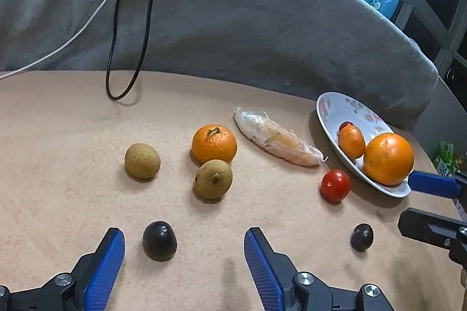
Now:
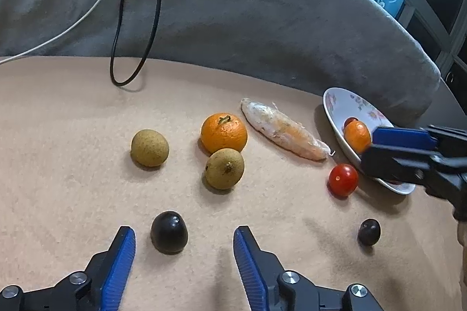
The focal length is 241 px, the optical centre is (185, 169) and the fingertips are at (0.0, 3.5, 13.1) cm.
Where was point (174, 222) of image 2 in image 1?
[163, 231]
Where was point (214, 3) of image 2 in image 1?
[205, 14]
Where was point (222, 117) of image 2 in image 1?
[211, 129]
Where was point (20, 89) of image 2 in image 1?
[21, 104]
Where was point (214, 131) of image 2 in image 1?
[204, 143]
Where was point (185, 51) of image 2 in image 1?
[179, 62]
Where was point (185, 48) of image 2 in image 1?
[180, 59]
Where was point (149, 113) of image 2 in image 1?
[143, 127]
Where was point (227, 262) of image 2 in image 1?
[215, 268]
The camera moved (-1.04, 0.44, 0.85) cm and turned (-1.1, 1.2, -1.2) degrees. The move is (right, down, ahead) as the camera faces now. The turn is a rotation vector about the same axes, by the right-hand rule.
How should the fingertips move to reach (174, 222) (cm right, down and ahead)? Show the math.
In image 1: (163, 231)
Lens distortion: small
With the camera's turn undone = (163, 231) rotated by (1.1, -1.2, 1.2) degrees = (157, 226)
Disparity in x = 157 - 174 = -17 px
Pixels from centre = 157 - 185 = -28 px
Depth = (focal length * move right - pixels from centre * move ahead) / disparity = (241 * (-1.04) - (-28) * 0.85) / (-17) = (-250.64 - (-23.8)) / (-17) = -226.84 / (-17) = 13.3 cm
Right of the camera = (x - centre x) * depth / focal length = (174 - 185) * 13.3 / 241 = -0.6 cm
Down from the camera = (y - centre y) * depth / focal length = (222 - 169) * 13.3 / 241 = 2.9 cm
From the fingertips = (right, down, depth) - fingertips = (-0.6, 2.9, 13.3) - (0.0, 3.5, 13.1) = (-0.6, -0.6, 0.2) cm
Between the fingers? yes
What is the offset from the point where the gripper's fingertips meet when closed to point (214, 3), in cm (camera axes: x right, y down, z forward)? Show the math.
In image 1: (205, 14)
Lens distortion: too large to triangulate
Estimated depth ≈ 21.6 cm
Right of the camera ≈ 3.2 cm
Down from the camera ≈ -18.1 cm
From the fingertips = (right, down, depth) - fingertips = (3.2, -18.1, 21.6) - (0.0, 3.5, 13.1) = (3.2, -21.6, 8.5) cm
Between the fingers? no
